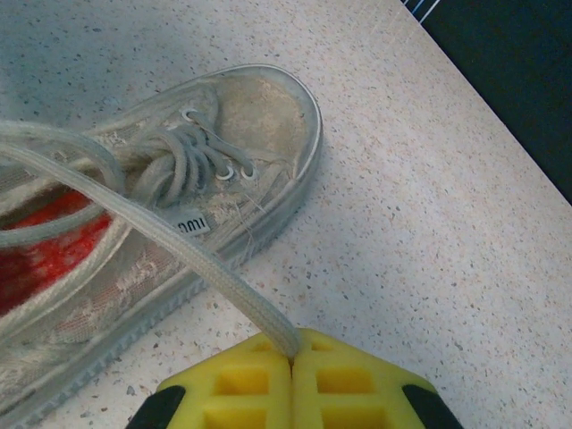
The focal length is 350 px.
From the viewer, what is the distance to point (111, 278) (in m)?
0.13

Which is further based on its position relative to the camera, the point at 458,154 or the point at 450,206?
the point at 458,154

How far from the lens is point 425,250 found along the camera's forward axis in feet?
0.89

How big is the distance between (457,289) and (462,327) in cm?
2.9

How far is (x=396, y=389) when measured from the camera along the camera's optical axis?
61 millimetres

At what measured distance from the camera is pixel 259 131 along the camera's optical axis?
20.6 centimetres

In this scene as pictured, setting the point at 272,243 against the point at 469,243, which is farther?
the point at 469,243

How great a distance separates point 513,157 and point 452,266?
0.21 metres

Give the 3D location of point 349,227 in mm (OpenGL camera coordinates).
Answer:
(45, -7, -252)

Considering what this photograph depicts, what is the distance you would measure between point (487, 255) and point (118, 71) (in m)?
0.32

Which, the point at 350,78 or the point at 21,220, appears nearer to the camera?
the point at 21,220

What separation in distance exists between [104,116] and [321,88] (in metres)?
0.18

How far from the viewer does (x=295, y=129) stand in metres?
0.20

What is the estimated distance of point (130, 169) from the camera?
0.15m

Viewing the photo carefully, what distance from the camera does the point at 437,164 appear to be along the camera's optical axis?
332 mm

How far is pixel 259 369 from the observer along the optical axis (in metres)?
0.07

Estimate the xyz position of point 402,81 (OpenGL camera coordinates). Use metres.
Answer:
(0.125, 0.148, -0.377)
